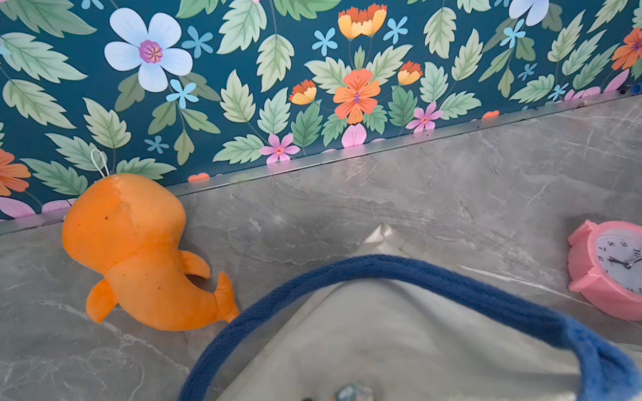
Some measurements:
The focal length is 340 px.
Query: Which has the larger depth value, the spot at pixel (521, 278) or the spot at pixel (294, 122)?
Result: the spot at pixel (294, 122)
Query: Figure out whether the spot at pixel (37, 32) or the spot at pixel (489, 2) is nearer the camera.
Result: the spot at pixel (37, 32)
Query: What's the 3D distance the spot at pixel (521, 278) to the spot at pixel (606, 323)?
Result: 10.0 cm
